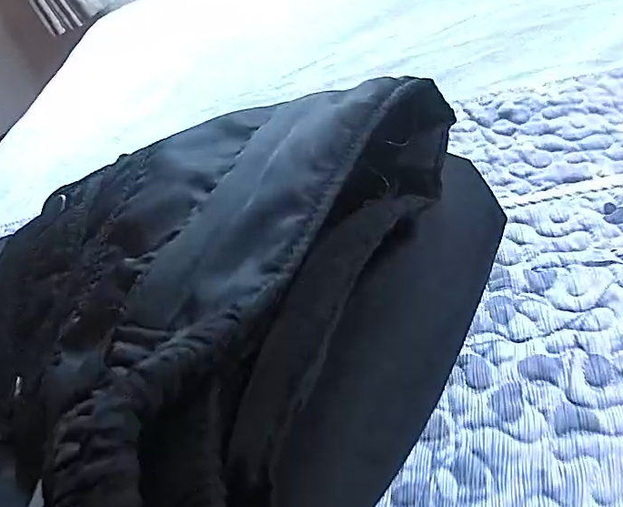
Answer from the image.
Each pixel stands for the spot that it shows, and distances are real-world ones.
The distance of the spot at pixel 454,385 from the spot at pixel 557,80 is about 327 mm.
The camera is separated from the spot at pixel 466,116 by 477 mm.
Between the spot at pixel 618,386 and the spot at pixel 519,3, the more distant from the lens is the spot at pixel 519,3.
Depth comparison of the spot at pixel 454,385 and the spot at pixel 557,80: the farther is the spot at pixel 557,80.
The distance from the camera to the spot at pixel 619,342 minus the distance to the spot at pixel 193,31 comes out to -711 mm.
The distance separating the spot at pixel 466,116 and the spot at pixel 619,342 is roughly 266 mm.
